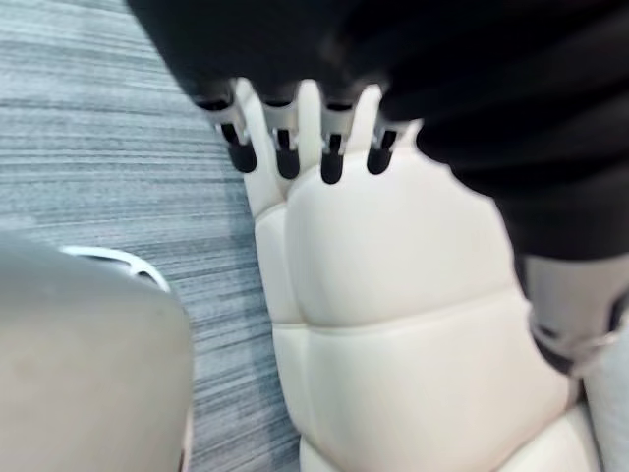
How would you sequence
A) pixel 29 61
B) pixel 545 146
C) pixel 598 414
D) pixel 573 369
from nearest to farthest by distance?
pixel 545 146
pixel 573 369
pixel 598 414
pixel 29 61

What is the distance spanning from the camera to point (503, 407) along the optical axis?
0.340 m

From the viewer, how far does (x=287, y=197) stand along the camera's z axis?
0.401 metres

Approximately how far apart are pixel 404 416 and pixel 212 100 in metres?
0.319

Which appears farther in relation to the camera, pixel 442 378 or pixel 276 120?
pixel 442 378

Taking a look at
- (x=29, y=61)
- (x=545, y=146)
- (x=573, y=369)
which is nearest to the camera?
(x=545, y=146)

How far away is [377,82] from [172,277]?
56.3cm

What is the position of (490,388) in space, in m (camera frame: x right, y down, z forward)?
(0.190, 0.162, 0.335)

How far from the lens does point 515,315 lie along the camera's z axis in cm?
37.6

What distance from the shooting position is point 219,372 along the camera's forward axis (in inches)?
21.98

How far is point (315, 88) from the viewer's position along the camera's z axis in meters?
0.329

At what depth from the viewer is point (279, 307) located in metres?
0.474

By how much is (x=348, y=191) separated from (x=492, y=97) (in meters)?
0.254

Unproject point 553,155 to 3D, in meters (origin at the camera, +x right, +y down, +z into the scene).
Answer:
(0.055, -0.021, 0.070)

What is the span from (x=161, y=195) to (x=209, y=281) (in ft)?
0.605

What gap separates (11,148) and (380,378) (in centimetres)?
64.2

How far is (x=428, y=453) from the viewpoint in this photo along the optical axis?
11.48 inches

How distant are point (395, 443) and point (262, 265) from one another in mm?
332

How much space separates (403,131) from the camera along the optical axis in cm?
14.3

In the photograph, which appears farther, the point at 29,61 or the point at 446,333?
the point at 29,61

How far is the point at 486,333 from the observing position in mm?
346

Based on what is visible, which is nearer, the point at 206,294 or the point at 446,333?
the point at 446,333

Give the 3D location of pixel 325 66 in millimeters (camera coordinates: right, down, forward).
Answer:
(1, -37, 62)
